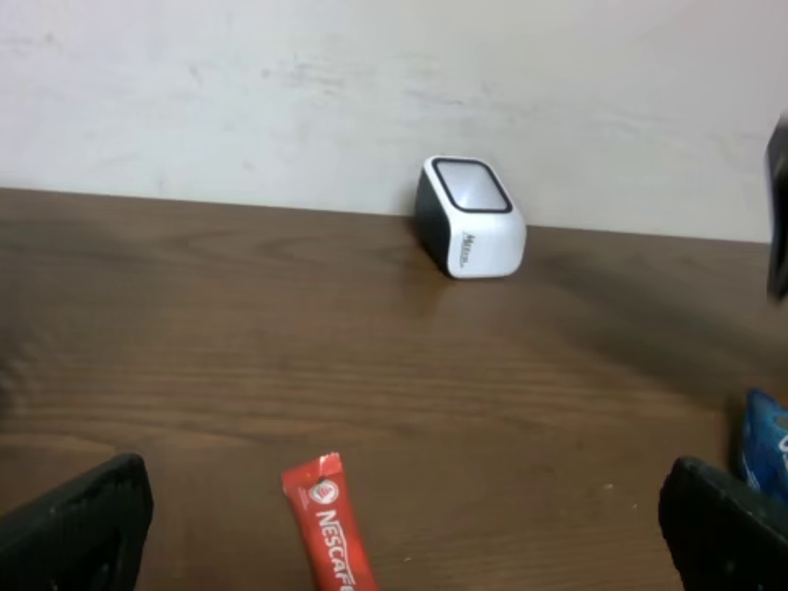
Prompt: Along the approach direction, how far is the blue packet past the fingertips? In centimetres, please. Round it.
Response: Approx. 18 cm.

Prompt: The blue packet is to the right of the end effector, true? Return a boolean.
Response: True

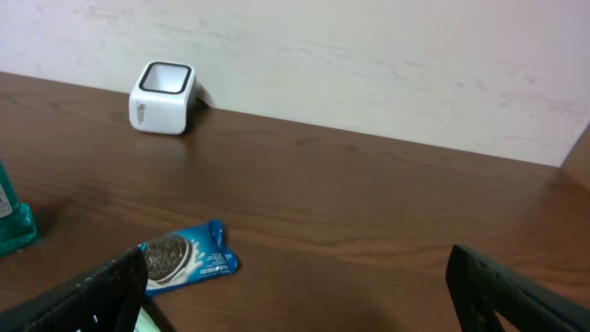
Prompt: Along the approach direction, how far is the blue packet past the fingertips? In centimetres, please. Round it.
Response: Approx. 13 cm.

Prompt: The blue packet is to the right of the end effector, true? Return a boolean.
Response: False

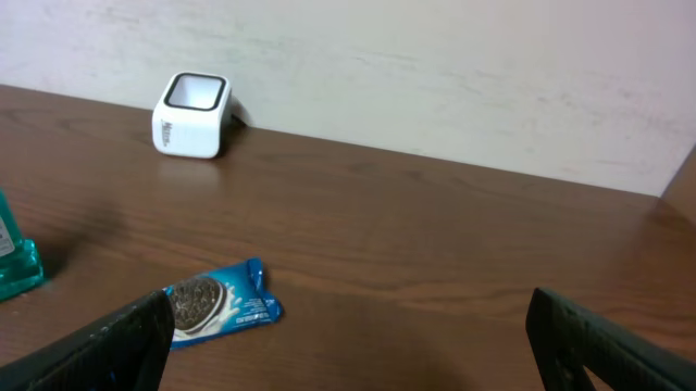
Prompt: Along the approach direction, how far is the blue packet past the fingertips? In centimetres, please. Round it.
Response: Approx. 13 cm.

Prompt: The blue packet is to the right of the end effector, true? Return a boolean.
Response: False

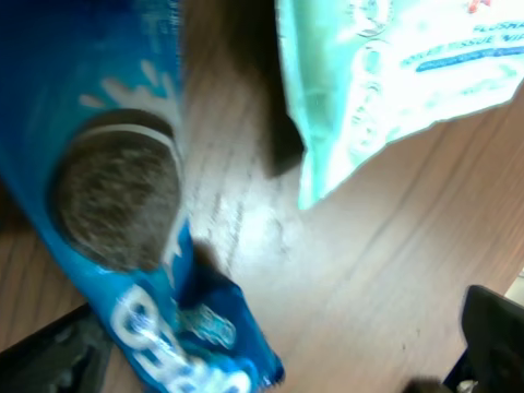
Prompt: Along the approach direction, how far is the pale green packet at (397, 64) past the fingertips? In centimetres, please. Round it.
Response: Approx. 5 cm.

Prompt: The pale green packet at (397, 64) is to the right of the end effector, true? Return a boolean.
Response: True

